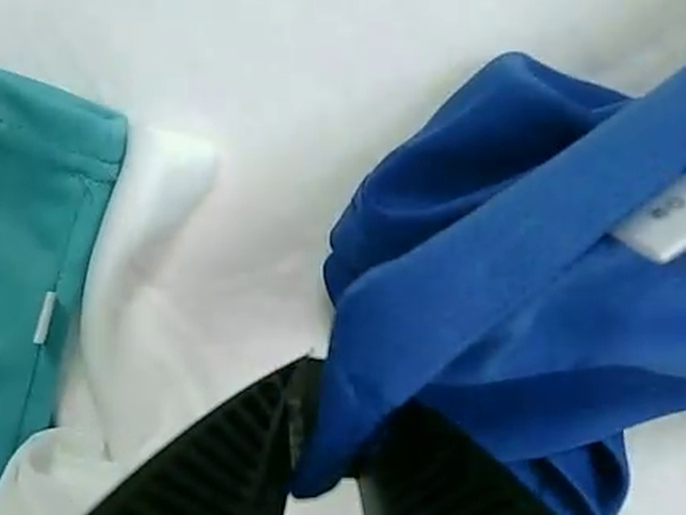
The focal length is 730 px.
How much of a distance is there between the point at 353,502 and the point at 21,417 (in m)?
0.09

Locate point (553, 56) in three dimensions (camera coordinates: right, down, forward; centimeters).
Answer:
(4.9, -4.7, 17.1)

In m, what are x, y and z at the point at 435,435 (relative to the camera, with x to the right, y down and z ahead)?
(0.014, 0.027, 0.112)

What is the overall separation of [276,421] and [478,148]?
8.1cm

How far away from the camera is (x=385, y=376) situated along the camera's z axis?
111 millimetres

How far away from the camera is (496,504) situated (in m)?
0.10

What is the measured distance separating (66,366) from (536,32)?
149 mm

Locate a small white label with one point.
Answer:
[683, 215]

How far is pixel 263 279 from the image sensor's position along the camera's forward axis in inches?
7.66

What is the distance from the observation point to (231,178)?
0.19 m

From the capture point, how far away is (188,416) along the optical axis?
20.2 cm

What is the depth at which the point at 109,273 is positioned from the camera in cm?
19.3

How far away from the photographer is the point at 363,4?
17.9 centimetres

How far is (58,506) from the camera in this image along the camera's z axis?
17.7 centimetres

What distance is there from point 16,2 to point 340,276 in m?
0.12
